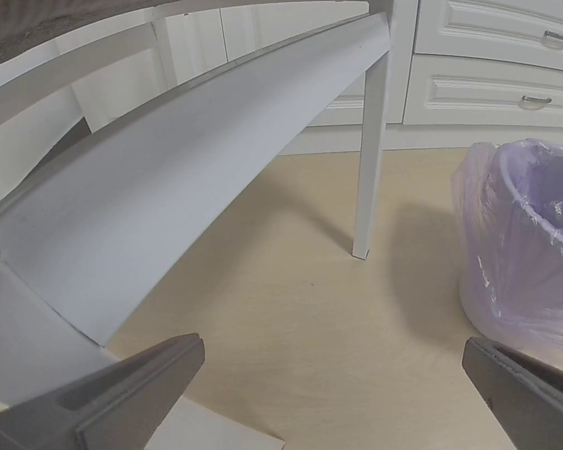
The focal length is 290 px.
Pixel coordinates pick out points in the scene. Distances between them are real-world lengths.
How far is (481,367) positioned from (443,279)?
16.65 inches

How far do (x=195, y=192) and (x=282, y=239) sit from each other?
0.456 metres

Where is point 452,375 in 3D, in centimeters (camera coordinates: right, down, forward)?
(22.9, 21.6, 33.3)

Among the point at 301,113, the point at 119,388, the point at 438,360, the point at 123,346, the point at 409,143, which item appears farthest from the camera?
the point at 409,143

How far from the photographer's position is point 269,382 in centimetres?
37.2

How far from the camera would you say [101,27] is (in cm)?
48.2

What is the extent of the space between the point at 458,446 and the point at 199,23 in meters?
0.817

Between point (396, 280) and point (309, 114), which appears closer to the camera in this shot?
point (309, 114)

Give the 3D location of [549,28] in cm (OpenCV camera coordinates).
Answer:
(61.9, -46.4, 40.2)

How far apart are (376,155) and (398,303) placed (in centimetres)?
23.6

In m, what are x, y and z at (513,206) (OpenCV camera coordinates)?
(0.230, -0.015, 0.231)

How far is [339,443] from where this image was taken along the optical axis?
12.07 inches

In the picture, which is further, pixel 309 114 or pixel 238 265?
pixel 238 265

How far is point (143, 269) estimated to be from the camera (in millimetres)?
80

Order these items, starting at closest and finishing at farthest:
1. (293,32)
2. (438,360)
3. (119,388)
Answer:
1. (119,388)
2. (438,360)
3. (293,32)

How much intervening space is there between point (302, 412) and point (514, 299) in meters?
0.290

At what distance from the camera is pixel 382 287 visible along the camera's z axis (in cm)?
44.6

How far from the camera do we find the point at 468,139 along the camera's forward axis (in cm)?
67.3

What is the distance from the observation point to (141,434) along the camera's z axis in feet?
0.223

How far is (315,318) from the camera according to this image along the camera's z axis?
0.428 meters

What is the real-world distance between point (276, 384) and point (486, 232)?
32.6 centimetres

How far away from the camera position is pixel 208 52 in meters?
0.541

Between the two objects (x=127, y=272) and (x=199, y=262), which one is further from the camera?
(x=199, y=262)
